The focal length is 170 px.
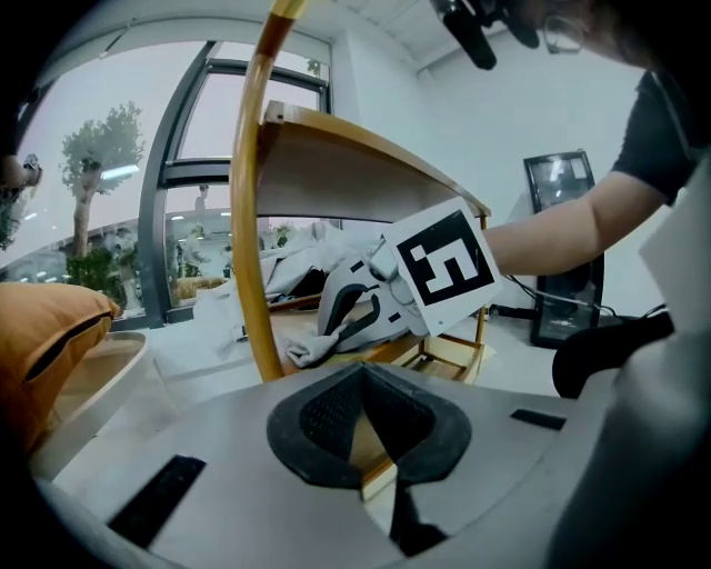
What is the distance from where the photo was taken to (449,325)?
0.361ft

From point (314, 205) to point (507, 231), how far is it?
30.1cm

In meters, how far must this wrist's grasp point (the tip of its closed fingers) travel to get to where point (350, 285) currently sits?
0.08

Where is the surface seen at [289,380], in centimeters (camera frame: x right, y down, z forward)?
(-3.7, 5.3, 7.9)

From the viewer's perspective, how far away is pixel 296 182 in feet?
0.61

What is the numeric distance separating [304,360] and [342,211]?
12.70 inches

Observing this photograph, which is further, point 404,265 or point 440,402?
point 404,265

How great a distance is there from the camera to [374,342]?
17.3 centimetres

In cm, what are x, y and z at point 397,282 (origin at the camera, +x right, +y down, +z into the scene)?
(3.3, 0.0, 14.2)

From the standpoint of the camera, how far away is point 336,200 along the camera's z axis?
28.2 cm

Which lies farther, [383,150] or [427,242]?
[383,150]

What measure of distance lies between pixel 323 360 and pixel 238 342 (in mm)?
354

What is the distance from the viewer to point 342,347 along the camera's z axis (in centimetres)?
18.0

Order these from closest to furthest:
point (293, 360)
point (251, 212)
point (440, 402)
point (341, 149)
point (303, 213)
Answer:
1. point (440, 402)
2. point (251, 212)
3. point (341, 149)
4. point (293, 360)
5. point (303, 213)

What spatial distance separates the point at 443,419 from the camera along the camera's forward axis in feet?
0.16

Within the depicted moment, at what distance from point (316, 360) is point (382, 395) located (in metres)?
0.10

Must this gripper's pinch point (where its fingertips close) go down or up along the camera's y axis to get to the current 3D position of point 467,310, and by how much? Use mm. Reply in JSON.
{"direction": "up", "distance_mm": 34}

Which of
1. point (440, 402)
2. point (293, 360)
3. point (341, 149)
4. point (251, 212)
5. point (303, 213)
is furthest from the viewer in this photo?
point (303, 213)

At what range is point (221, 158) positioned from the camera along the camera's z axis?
1.723 feet

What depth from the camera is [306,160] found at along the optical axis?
0.451ft

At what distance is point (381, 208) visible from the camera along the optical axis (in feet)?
1.19

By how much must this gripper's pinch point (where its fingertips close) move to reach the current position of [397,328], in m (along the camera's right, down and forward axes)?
(0.030, -0.008, 0.050)

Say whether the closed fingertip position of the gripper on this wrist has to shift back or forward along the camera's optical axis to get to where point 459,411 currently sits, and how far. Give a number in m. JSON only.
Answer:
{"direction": "back", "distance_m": 0.060}

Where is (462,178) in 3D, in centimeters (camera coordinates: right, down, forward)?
(84.5, -84.4, 110.1)

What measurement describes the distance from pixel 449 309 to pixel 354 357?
0.381ft

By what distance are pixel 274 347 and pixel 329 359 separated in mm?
66
